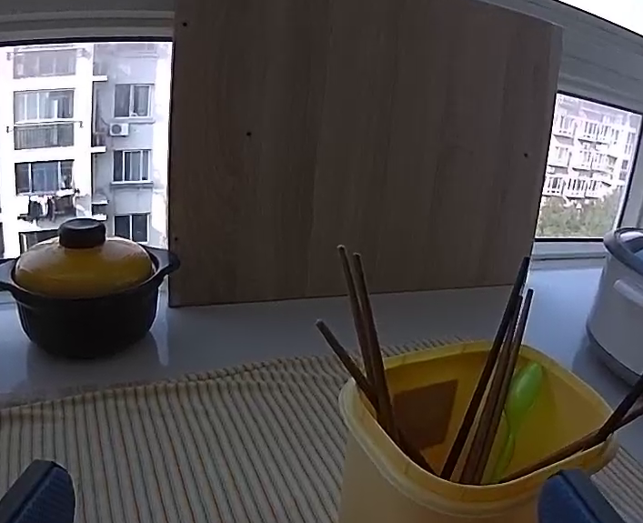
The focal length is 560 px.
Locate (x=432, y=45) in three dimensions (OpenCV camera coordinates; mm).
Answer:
(143, -280, 675)

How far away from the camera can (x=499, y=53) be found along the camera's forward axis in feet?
2.351

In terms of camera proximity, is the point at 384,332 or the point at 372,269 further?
the point at 372,269

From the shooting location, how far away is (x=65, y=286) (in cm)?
48.7

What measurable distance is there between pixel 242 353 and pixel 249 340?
28 millimetres

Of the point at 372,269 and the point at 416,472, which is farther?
the point at 372,269

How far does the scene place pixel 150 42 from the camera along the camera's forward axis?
63.6cm

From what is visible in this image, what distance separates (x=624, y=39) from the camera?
35.98 inches

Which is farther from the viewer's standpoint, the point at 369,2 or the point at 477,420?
the point at 369,2

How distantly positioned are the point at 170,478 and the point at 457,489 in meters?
0.246

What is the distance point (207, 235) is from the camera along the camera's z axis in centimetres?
64.1

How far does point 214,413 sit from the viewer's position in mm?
463

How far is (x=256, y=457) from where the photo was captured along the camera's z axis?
0.418 m

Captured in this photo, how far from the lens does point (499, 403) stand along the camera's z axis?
0.319 m

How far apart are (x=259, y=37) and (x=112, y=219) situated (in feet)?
1.006

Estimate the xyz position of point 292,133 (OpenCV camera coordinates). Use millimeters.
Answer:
(-33, -150, 644)

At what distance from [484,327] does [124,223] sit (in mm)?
492
